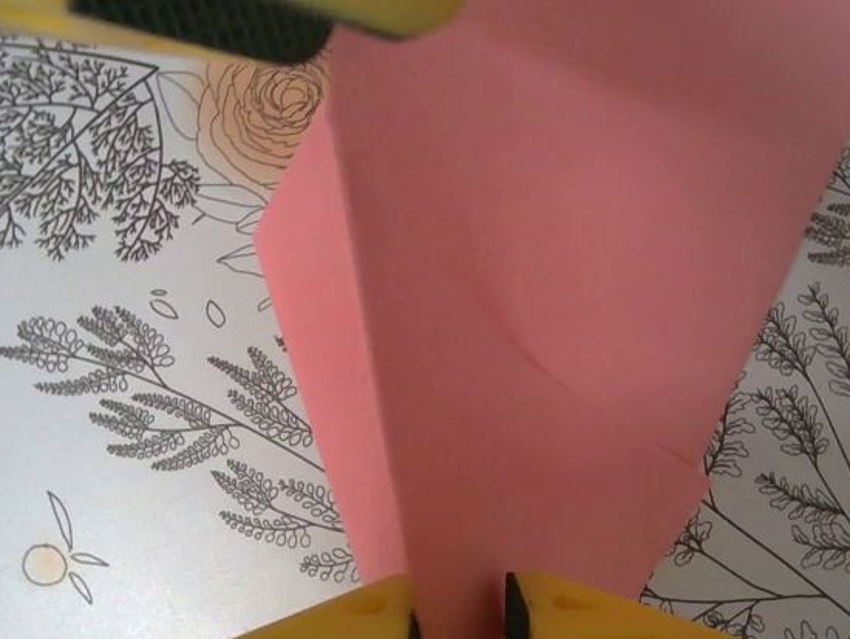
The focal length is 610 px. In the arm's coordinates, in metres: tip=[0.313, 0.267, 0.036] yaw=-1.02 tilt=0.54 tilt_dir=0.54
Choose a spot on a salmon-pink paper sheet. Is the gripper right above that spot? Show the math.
Salmon-pink paper sheet: pixel (535, 223)
Where the gripper would land: (469, 595)
Offset right in the image ≈ 0.015 m
Offset up in the image ≈ 0.066 m
Image right, in the arm's axes = (cos(yaw), sin(yaw)) = (cos(-1.02), sin(-1.02)) = (0.523, -0.852)
Image up, in the arm's axes = (-sin(yaw), cos(yaw)) = (0.852, 0.523)
Move = offset right * image right + offset up * image up = 0.015 * (0.523, -0.852) + 0.066 * (0.852, 0.523) = (0.064, 0.022) m
Target = tip + move = (0.313, 0.267) + (0.064, 0.022) = (0.377, 0.289) m
Distance to move = sqrt(0.064^2 + 0.022^2) = 0.068 m
Lined up (within 0.02 m)? 0.068 >= 0.02, so no
